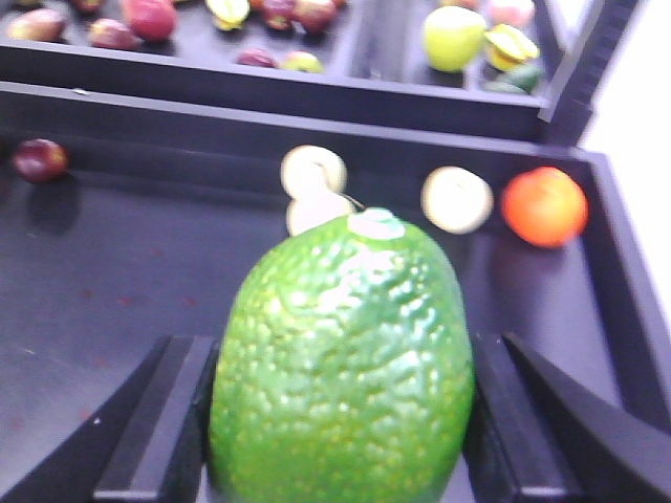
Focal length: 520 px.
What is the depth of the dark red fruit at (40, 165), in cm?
73.8
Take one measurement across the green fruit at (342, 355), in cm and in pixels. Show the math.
Physical size ≈ 5.2 cm
Edge pixels: (220, 355), (471, 355)
Size in the image = 471 − 220 = 251 px
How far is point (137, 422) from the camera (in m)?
0.09
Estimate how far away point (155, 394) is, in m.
0.10
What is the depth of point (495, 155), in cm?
72.7
